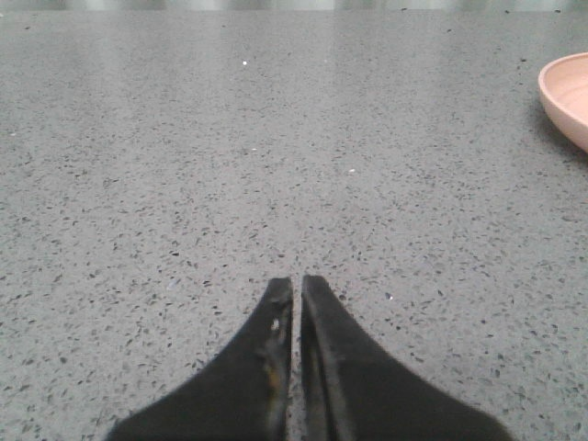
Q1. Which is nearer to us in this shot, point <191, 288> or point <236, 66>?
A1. point <191, 288>

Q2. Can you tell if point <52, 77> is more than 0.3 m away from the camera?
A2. yes

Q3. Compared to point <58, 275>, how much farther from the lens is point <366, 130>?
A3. roughly 0.110 m

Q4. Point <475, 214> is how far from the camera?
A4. roughly 0.221 m

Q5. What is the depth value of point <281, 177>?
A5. roughly 0.251 m

